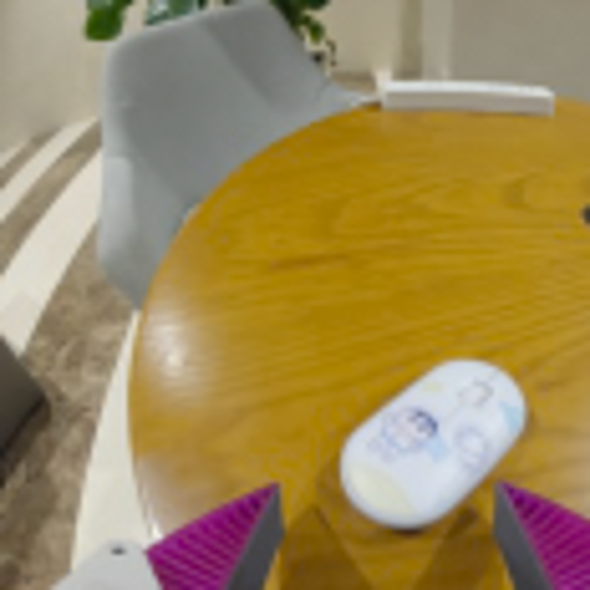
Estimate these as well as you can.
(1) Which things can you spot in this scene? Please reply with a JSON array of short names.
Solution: ["round wooden table", "chair", "pale oval object with cartoon print", "long white object", "green plant", "gripper fingers", "patterned floor"]
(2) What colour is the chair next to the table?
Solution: Light grey
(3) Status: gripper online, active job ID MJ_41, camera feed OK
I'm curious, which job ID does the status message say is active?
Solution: The active job ID is MJ_41.
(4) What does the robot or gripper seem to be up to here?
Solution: It seems to be reaching toward the pale, rounded object on the table, perhaps to pick it up.
(5) Say whether the surface at (89, 582) is located less than 6 inches from the camera that shot this. Reply YES or NO.
Solution: YES
(6) Given the round wooden counter at pixel (384, 267) and the surface at (63, 297), return the one farther from the camera.
Solution: the surface at (63, 297)
